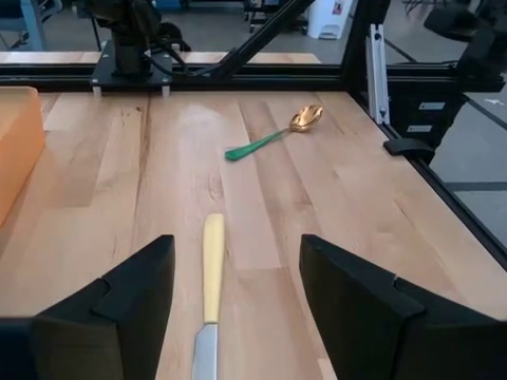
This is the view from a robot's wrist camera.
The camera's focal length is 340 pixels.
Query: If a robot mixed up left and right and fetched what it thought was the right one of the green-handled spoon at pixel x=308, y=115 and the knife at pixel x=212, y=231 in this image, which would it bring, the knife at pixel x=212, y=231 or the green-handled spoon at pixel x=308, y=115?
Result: the knife
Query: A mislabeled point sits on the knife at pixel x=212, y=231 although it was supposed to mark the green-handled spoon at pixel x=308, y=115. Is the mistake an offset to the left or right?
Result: left
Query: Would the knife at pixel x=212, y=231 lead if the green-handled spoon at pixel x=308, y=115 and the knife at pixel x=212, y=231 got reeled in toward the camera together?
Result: yes
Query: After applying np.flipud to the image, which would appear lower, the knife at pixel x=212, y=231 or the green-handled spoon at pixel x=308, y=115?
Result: the green-handled spoon
